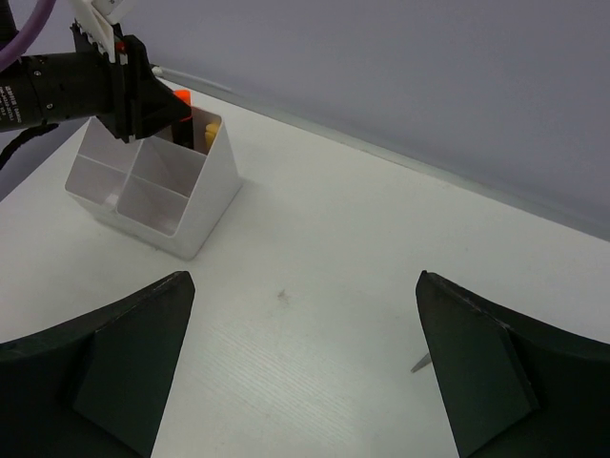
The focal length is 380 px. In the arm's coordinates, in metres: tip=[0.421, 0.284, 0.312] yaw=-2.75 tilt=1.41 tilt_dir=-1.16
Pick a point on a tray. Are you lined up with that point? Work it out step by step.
Tray: at (205, 205)
Where the gripper would land, going straight down: (324, 393)
Gap right in the picture: about -0.145 m
Gap up in the picture: about 0.213 m
Picture right, in the arm's axes = (cos(yaw), sin(yaw)) = (cos(-2.75), sin(-2.75)) = (-0.924, -0.382)
Picture up, in the arm's axes = (-sin(yaw), cos(yaw)) = (0.382, -0.924)
Move = gap right * picture right + gap up * picture up = -0.145 * (-0.924, -0.382) + 0.213 * (0.382, -0.924) = (0.215, -0.141) m
Target = tip + move = (0.421, 0.284) + (0.215, -0.141) = (0.636, 0.143) m
Length of the move = sqrt(0.215^2 + (-0.141)^2) = 0.257 m
Lined up (within 0.02 m)? 0.257 >= 0.02, so no
